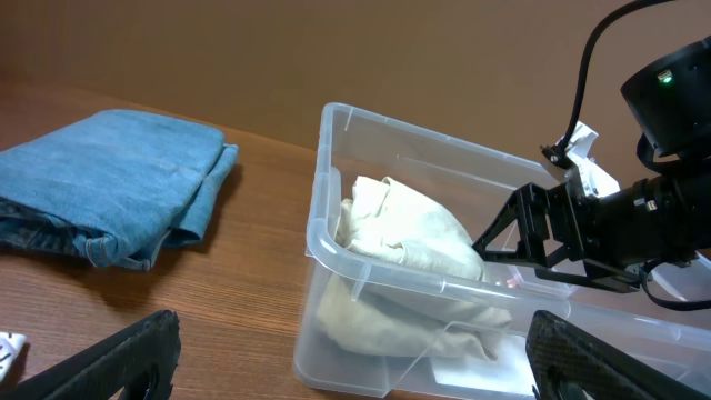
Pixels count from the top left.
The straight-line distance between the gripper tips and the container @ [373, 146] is 339 millimetres.
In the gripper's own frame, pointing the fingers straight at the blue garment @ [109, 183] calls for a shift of 213 millimetres left and 50 millimetres down.
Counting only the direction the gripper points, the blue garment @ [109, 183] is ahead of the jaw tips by 211 millimetres.
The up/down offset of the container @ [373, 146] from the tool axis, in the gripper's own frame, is 55 millimetres down.
